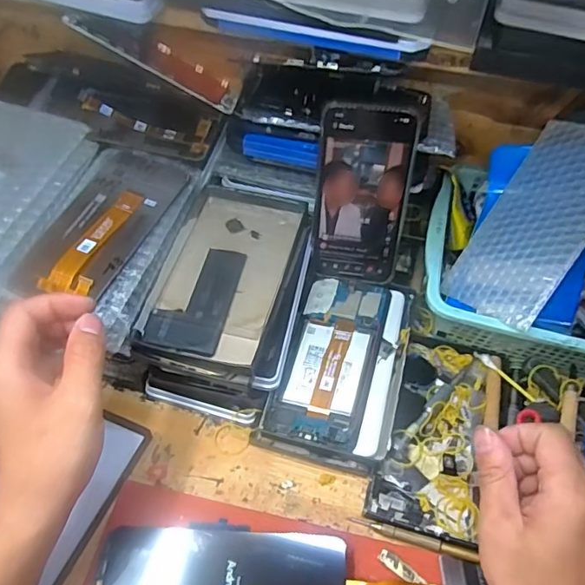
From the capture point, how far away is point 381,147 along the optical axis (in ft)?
1.396

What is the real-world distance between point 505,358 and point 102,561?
36.5 centimetres

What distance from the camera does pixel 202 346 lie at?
391 mm

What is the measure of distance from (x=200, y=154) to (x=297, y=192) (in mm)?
92

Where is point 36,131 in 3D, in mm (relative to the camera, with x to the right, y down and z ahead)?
(-208, -129, 432)

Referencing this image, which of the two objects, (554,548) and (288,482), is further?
(288,482)

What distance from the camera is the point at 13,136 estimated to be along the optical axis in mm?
428

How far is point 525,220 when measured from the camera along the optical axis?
43.1 centimetres

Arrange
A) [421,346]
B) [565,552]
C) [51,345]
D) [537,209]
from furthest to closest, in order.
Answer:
[421,346] → [537,209] → [51,345] → [565,552]

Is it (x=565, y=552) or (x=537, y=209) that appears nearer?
(x=565, y=552)

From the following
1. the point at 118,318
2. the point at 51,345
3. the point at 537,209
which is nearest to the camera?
the point at 51,345

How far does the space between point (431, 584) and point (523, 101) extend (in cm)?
40.4

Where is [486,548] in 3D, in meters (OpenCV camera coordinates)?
(0.116, 0.154, 0.300)

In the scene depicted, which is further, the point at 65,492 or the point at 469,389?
the point at 469,389

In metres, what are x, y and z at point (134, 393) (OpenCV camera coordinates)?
(-0.140, 0.089, 0.448)

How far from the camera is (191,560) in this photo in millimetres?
335

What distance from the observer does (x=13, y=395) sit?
0.939 ft

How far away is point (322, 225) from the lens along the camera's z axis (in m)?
0.468

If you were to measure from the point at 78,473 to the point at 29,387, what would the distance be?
57 millimetres

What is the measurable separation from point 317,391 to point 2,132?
0.331m

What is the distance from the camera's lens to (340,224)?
0.460 m

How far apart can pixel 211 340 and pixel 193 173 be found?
152mm

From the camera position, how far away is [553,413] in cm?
41.7
